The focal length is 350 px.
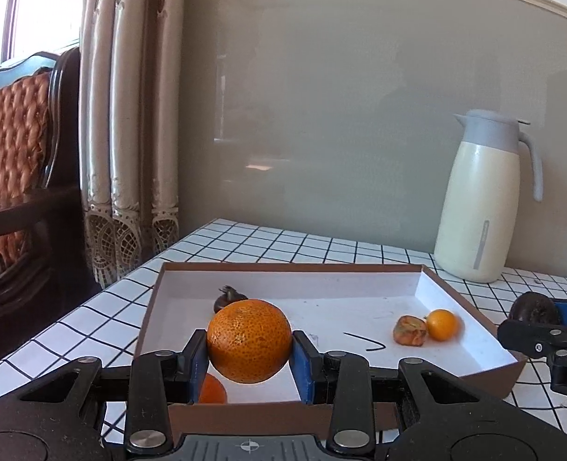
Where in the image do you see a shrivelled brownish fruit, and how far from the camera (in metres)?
[410, 330], 0.329 metres

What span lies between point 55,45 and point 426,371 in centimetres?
136.0

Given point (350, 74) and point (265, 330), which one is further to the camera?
point (350, 74)

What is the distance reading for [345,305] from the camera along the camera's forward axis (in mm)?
409

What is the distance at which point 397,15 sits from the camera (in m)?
0.550

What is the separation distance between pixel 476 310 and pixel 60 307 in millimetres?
792

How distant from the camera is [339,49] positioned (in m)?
0.598

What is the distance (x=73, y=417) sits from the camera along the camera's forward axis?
0.184 ft

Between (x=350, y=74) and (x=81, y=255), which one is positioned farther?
(x=81, y=255)

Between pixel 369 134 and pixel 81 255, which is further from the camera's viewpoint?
pixel 81 255

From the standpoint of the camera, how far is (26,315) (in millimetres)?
559

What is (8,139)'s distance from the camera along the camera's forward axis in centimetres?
64.1

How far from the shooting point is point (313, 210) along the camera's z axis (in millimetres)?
690

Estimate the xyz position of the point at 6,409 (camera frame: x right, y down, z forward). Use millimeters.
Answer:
(-61, 39, 51)

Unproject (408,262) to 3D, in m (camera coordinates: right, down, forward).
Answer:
(0.215, 0.051, 0.569)

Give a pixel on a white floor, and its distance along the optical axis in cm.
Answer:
[297,310], 38.8 cm

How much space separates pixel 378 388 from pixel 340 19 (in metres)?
0.673

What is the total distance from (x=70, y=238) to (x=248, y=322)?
69.8 centimetres

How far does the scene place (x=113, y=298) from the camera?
1.220ft

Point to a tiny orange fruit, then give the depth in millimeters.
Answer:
[442,324], 341 millimeters
